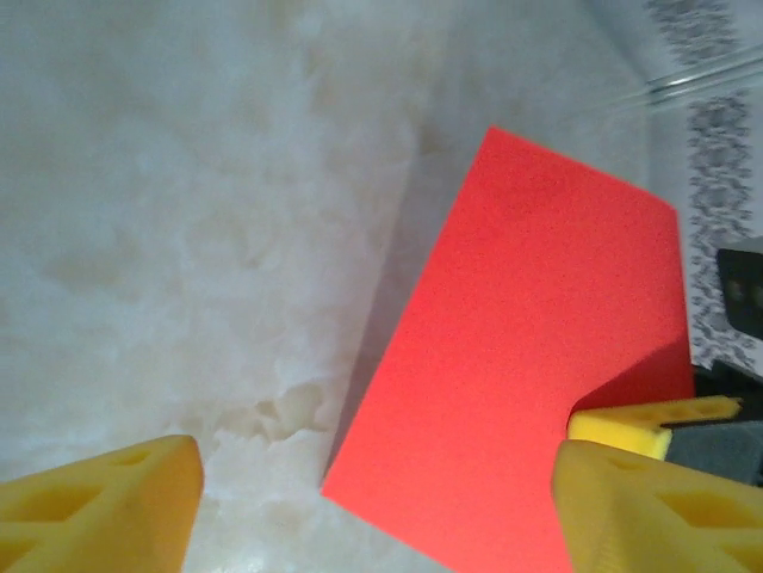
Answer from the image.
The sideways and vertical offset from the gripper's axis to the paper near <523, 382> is 65 mm right and 55 mm down.
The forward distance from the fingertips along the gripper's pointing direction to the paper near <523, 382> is 99 mm.
